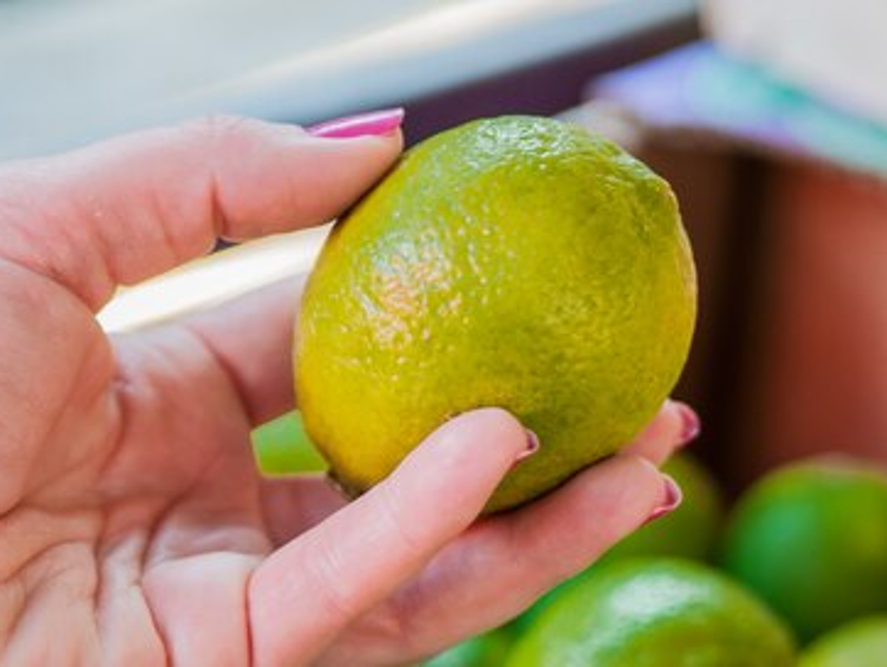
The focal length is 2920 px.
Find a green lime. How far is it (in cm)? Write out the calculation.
Pixel: (496, 300)
Endpoints: (300, 388), (677, 221)
Span in the image = √((677 - 300)² + (388 - 221)²) = 412 px
True span ≈ 5.8 cm
Depth = focal length · true span / span in the image = 2920 · 5.8 / 412 = 41.1 cm
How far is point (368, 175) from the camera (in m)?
0.429
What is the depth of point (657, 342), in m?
0.417
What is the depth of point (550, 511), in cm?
43.1
